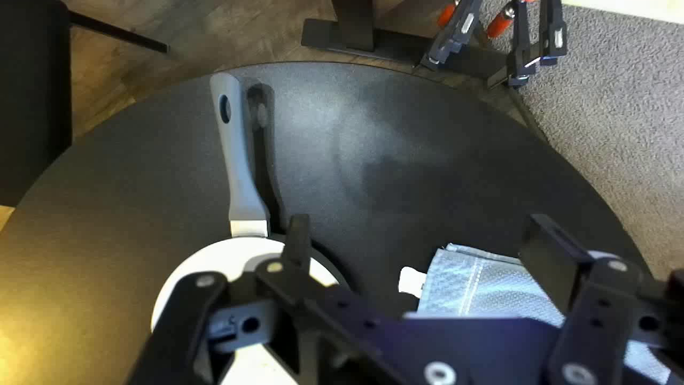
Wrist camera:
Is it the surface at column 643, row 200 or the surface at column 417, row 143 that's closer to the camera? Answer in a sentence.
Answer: Looking at the surface at column 643, row 200 and the surface at column 417, row 143, what sits nearer the lens is the surface at column 417, row 143.
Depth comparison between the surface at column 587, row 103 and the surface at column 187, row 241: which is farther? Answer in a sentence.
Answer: Checking the surface at column 587, row 103 against the surface at column 187, row 241, the farther from the camera turns out to be the surface at column 587, row 103.
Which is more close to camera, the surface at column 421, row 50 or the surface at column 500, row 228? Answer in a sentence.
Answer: Of the surface at column 421, row 50 and the surface at column 500, row 228, the one in front from the camera's view is the surface at column 500, row 228.
